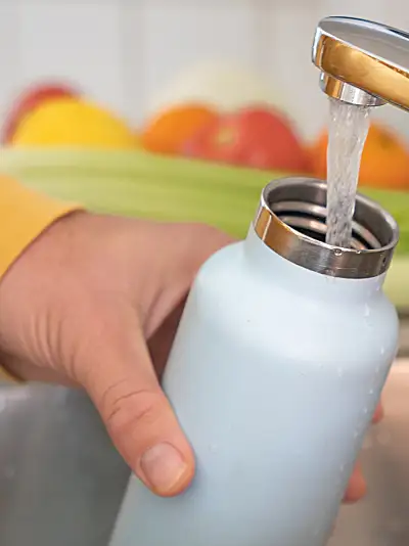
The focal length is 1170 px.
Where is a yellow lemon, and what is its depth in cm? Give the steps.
Position in the image: (74, 127)
Endpoints: (19, 124), (134, 133)
Size in pixels = sqrt((134 - 19)^2 + (133 - 124)^2) = 115 px
Actual size: about 7.6 cm
Distance from the camera = focal length * actual size / size in pixels = 1170 * 7.6 / 115 = 77.3 cm
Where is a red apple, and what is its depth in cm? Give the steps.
Position in the image: (251, 141)
Endpoints: (185, 142), (306, 149)
Size in pixels = sqrt((306 - 185)^2 + (149 - 142)^2) = 121 px
Actual size: about 7.6 cm
Distance from the camera = focal length * actual size / size in pixels = 1170 * 7.6 / 121 = 73.5 cm
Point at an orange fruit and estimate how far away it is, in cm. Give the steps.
Position in the image: (176, 127)
Endpoints: (142, 145), (211, 108)
Size in pixels = sqrt((211 - 142)^2 + (145 - 108)^2) = 78 px
Actual size: about 5.2 cm
Distance from the camera = focal length * actual size / size in pixels = 1170 * 5.2 / 78 = 78.0 cm
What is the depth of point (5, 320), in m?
0.537
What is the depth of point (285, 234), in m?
0.444
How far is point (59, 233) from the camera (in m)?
0.548
